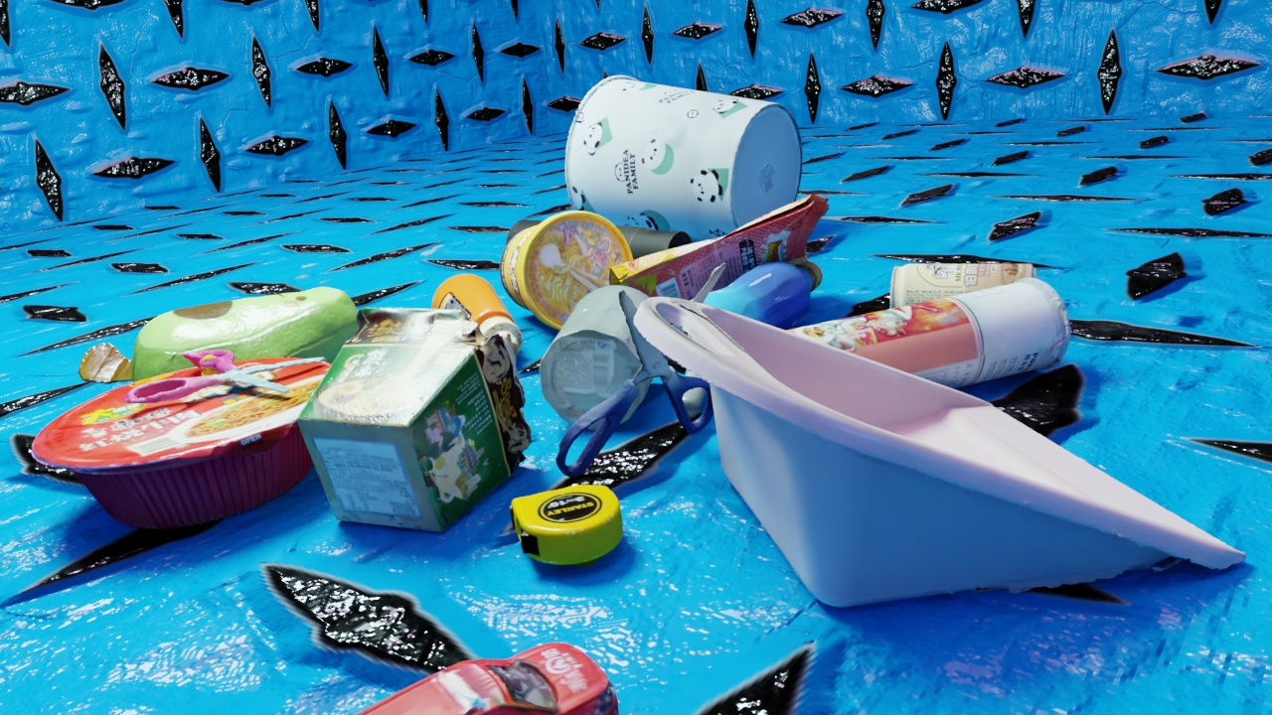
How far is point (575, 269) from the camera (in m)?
0.876
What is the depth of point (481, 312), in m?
0.833
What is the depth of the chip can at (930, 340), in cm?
65.8
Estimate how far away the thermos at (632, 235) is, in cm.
109.8
